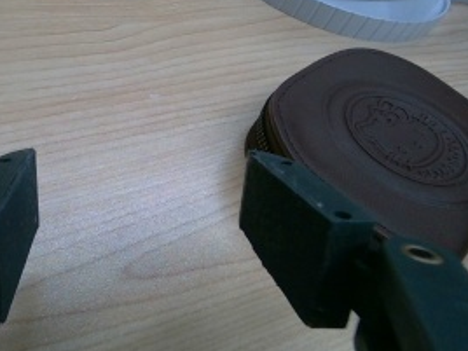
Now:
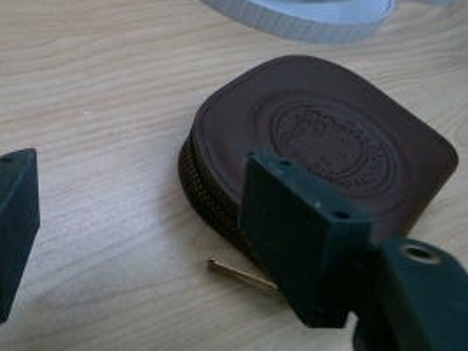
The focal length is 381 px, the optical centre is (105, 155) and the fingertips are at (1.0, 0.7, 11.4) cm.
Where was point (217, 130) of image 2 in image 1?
[292, 115]
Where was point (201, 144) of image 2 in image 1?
[280, 126]
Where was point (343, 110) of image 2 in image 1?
[414, 103]
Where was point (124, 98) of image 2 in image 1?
[189, 84]
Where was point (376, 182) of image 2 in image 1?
[454, 173]
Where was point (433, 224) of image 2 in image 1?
out of view
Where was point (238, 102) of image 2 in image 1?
[310, 89]
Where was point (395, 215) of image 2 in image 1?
out of view
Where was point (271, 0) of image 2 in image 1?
out of view
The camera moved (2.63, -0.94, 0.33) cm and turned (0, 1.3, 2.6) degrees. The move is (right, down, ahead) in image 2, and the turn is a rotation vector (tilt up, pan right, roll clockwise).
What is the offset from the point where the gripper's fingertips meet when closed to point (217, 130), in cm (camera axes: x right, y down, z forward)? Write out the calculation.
In image 1: (292, 115)
Lens distortion: small
Corrected for the turn = (292, 115) rotated by (0, -1.3, -2.6) degrees = (279, 107)
Disparity in x = 279 - 217 = 62 px
Pixels from centre = 279 - 105 = 174 px
Depth = (focal length · move right - pixels from centre · move ahead) / disparity = (381 · 2.63 - 174 · 0.33) / 62 = (1002.03 - 57.42) / 62 = 944.61 / 62 = 15.2 cm
Right of the camera = (x - centre x) · depth / focal length = (217 - 105) · 15.2 / 381 = 4.5 cm
Down from the camera = (y - centre y) · depth / focal length = (130 - 155) · 15.2 / 381 = -1.0 cm
Offset = (right, down, depth) - fingertips = (4.5, -1.0, 15.2) - (1.0, 0.7, 11.4) = (3.5, -1.7, 3.8) cm
If I closed now, would that point be between the fingertips? no
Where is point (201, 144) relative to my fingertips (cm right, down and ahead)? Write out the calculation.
In image 1: (280, 126)
Lens distortion: small
Corrected for the turn = (280, 126) rotated by (0, -1.3, -2.6) degrees = (268, 119)
Disparity in x = 268 - 201 = 67 px
Pixels from centre = 268 - 105 = 163 px
Depth = (focal length · move right - pixels from centre · move ahead) / disparity = (381 · 2.63 - 163 · 0.33) / 67 = (1002.03 - 53.79) / 67 = 948.24 / 67 = 14.2 cm
Right of the camera = (x - centre x) · depth / focal length = (201 - 105) · 14.2 / 381 = 3.6 cm
Down from the camera = (y - centre y) · depth / focal length = (144 - 155) · 14.2 / 381 = -0.4 cm
Offset = (right, down, depth) - fingertips = (3.6, -0.4, 14.2) - (1.0, 0.7, 11.4) = (2.6, -1.1, 2.8) cm
If I closed now, would that point be between the fingertips? no
